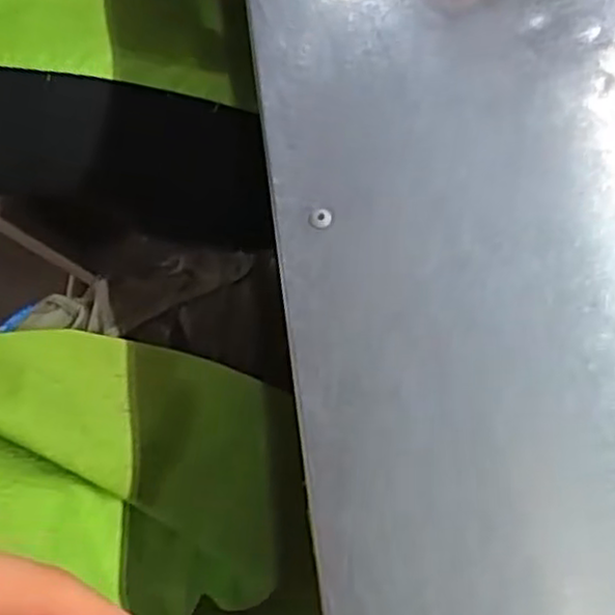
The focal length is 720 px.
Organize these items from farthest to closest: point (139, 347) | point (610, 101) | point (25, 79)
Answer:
point (25, 79) → point (139, 347) → point (610, 101)

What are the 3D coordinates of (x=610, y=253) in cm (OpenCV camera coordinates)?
(12.1, -2.2, 28.4)

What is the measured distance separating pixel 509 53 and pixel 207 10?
0.38 metres

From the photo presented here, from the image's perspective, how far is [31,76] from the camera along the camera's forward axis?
538mm

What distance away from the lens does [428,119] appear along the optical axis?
32.0 centimetres

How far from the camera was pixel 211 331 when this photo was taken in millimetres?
461

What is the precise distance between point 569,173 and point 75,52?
0.41 meters

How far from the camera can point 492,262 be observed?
288mm

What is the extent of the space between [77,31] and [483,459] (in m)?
0.47

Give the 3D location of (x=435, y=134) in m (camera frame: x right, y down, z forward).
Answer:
(0.057, -0.078, 0.316)

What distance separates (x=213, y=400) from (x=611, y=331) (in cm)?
25.0

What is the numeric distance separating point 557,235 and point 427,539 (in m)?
0.13

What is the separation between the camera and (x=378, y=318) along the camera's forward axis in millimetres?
281

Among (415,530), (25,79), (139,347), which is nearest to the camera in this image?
(415,530)

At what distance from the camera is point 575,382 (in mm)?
265

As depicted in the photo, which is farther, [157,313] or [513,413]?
[157,313]

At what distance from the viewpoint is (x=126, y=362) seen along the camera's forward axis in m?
0.43

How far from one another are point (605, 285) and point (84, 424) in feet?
0.89

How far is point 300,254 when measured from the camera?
0.29 metres

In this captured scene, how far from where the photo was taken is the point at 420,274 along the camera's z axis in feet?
0.94

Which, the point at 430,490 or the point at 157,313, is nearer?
the point at 430,490

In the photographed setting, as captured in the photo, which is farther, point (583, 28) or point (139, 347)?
point (139, 347)

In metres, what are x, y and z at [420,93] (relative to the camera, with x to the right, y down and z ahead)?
(0.053, -0.099, 0.327)
